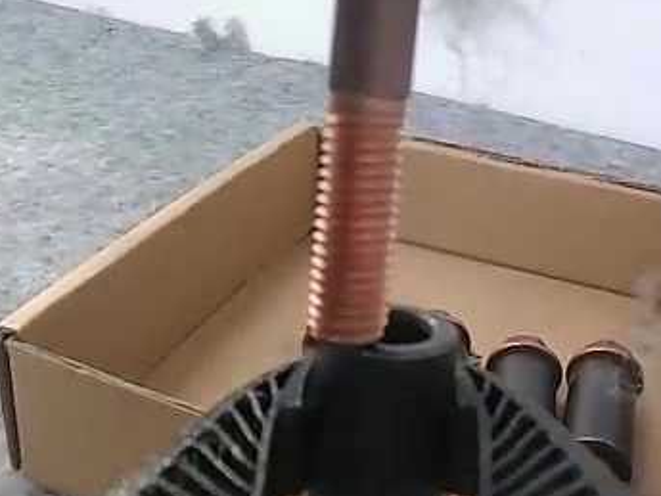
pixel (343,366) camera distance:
0.115 m
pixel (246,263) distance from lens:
0.318 m
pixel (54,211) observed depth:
0.363 m
